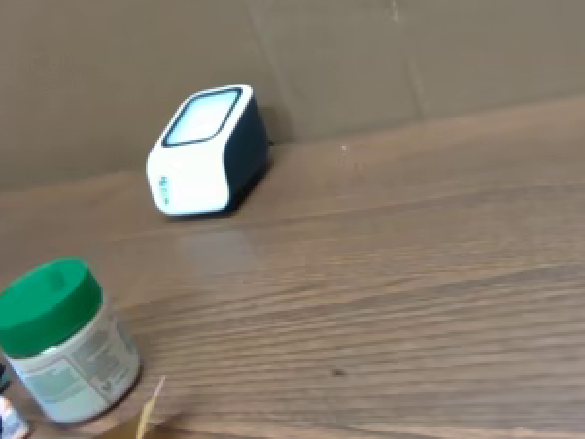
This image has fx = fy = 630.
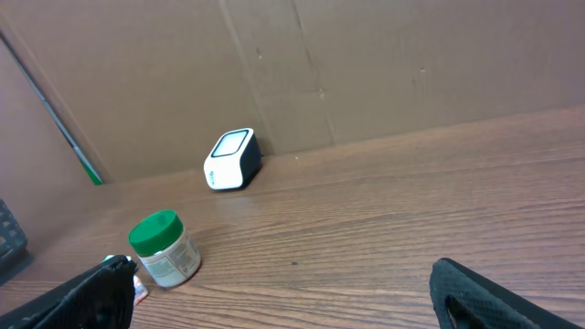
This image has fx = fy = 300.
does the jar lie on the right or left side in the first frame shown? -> left
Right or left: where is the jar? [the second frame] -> left
